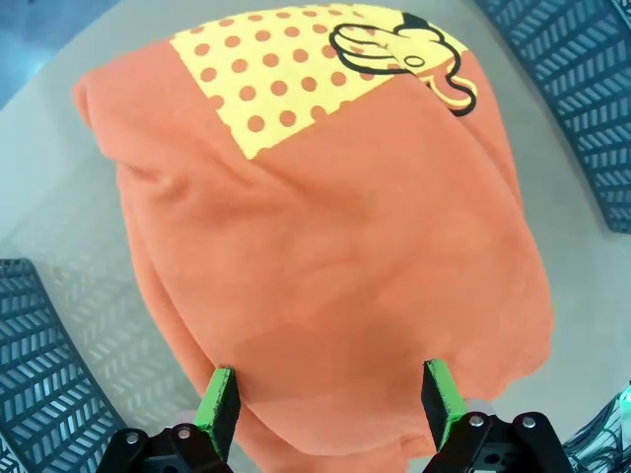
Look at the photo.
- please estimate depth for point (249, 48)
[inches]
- About 5 inches from the camera.
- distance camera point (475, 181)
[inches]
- The depth is 5 inches.
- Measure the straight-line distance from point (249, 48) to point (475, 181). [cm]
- 10 centimetres
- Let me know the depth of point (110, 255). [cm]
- It's roughly 24 centimetres from the lens.
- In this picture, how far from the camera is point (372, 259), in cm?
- Estimated at 13 centimetres.
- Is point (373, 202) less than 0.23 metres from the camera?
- Yes.
